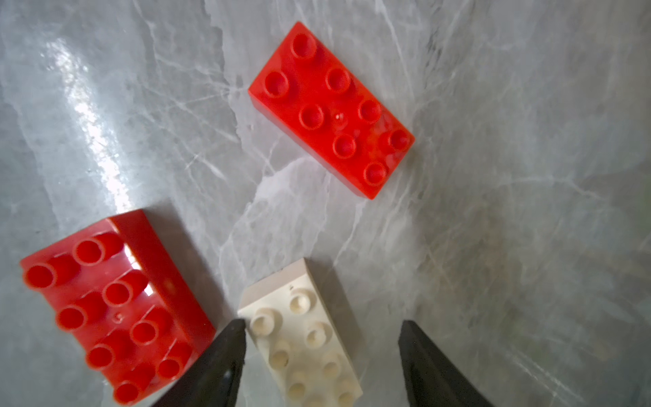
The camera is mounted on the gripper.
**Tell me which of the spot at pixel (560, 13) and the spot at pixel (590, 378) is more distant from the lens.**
the spot at pixel (590, 378)

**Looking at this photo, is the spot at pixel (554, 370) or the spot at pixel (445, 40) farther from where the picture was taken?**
the spot at pixel (554, 370)

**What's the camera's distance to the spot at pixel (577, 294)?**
154 mm

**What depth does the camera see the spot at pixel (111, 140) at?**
94 mm

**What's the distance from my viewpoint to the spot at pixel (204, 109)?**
99 mm

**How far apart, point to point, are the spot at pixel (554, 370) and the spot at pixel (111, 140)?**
289 mm

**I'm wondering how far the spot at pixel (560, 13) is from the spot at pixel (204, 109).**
195 mm

